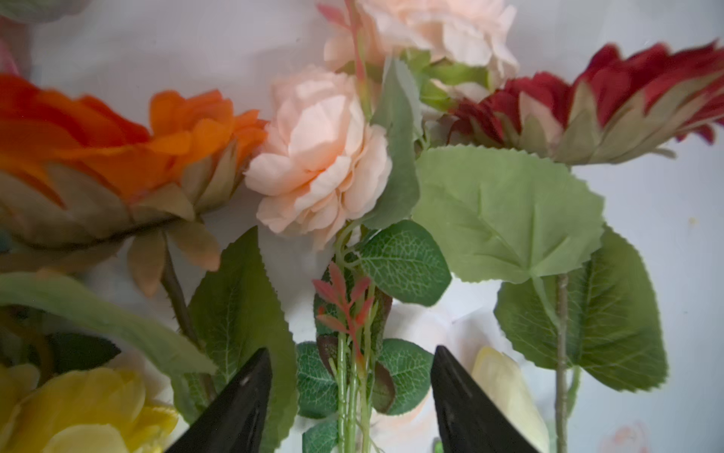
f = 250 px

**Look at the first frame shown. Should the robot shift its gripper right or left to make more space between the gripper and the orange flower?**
right

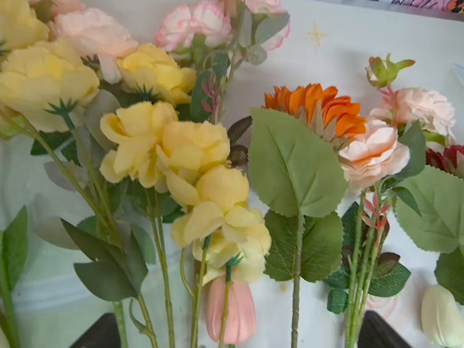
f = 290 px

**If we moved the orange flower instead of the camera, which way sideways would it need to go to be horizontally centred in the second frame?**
left

